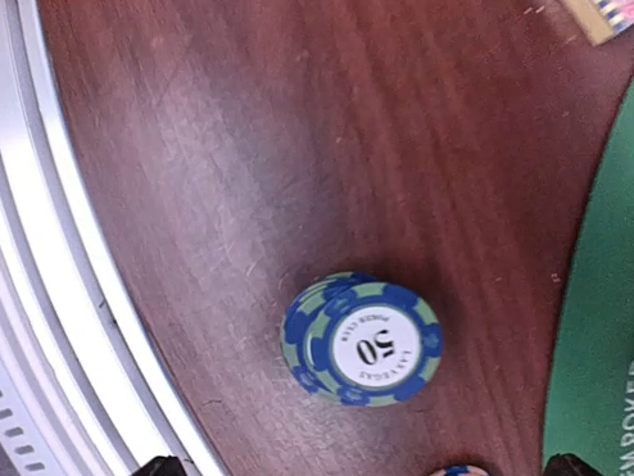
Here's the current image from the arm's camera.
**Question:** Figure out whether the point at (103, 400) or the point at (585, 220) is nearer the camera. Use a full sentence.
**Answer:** Between the point at (585, 220) and the point at (103, 400), the one more in the foreground is the point at (585, 220).

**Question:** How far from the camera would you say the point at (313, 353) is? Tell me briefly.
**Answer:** The depth at the point at (313, 353) is 5.0 inches.

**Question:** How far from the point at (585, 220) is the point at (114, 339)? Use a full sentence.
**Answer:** Measured point to point, the point at (114, 339) and the point at (585, 220) are 7.8 inches apart.

